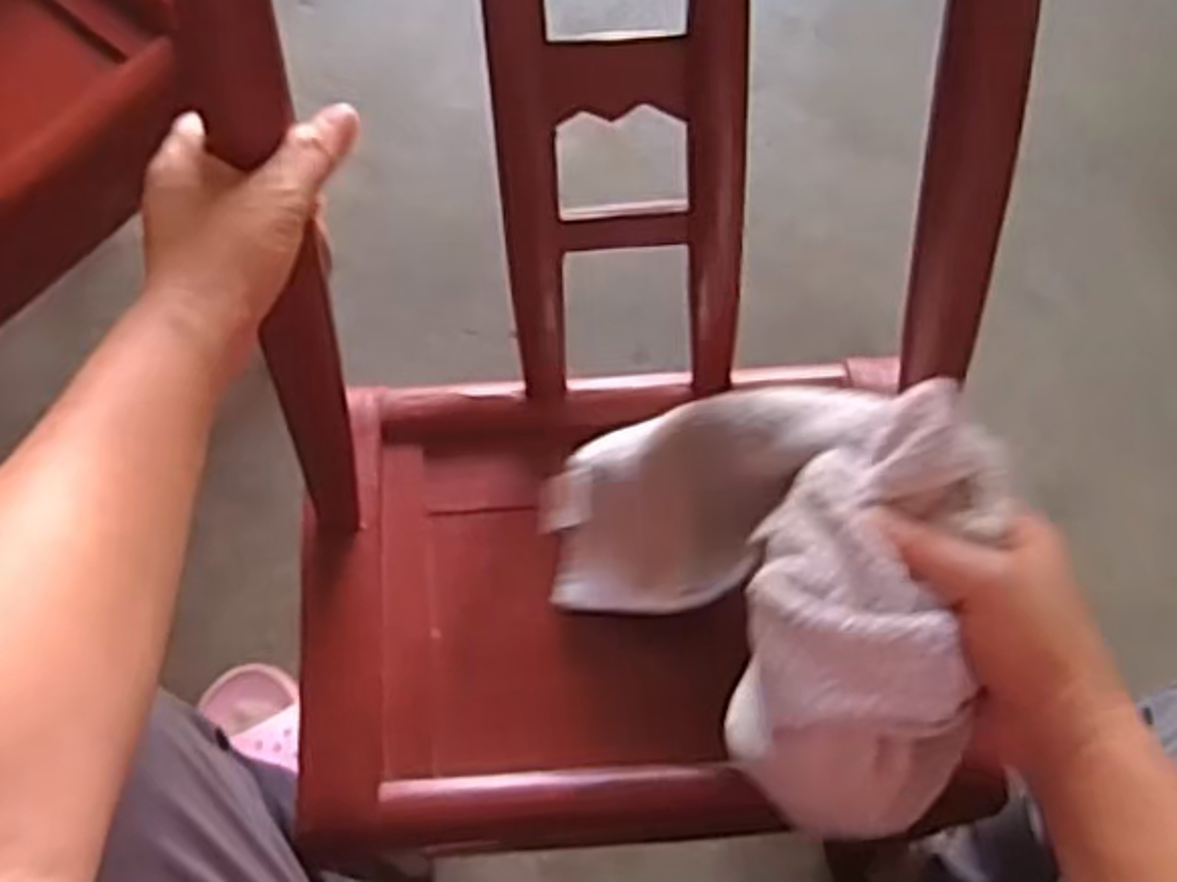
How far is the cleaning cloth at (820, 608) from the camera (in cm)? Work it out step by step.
Edge pixels: (541, 513), (1012, 513)
Physical size ≈ 22.2 cm
Size in the image = 1012 − 541 = 471 px
Focal length ≈ 1170 px
Distance = focal length × physical size / size in the image = 1170 × 22.2 / 471 = 55.1 cm
